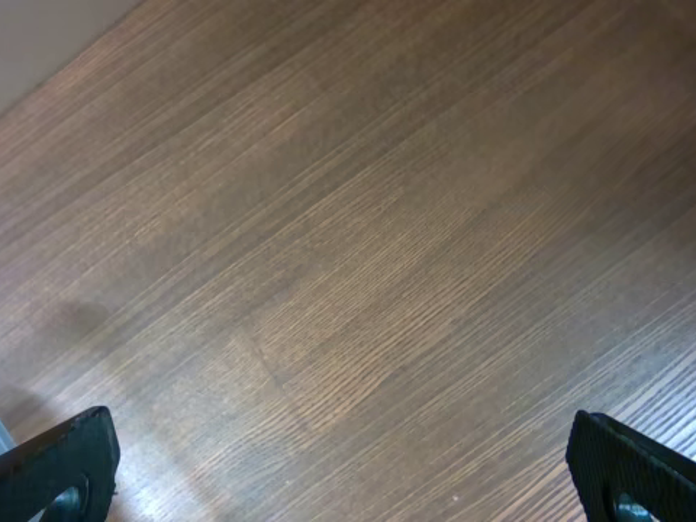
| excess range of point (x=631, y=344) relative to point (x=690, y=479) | 27.0 centimeters |
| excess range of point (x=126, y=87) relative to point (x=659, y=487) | 34.0 centimeters |
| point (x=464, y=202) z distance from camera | 36.3 centimeters |
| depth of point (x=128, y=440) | 35.9 centimeters |
